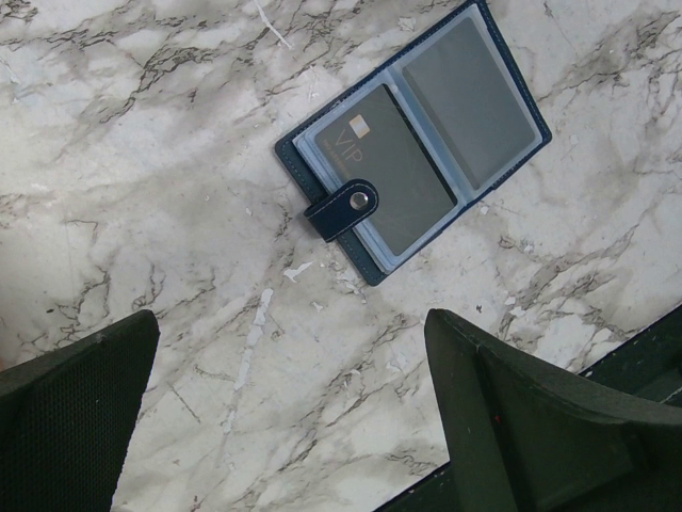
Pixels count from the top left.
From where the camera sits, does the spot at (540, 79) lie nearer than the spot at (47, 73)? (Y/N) N.
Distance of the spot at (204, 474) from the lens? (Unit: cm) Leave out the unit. 27
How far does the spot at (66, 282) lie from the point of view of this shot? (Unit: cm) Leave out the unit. 23
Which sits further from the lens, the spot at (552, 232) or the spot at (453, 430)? spot at (552, 232)
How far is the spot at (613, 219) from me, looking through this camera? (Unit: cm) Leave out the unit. 34
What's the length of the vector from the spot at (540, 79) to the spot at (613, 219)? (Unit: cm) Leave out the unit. 12
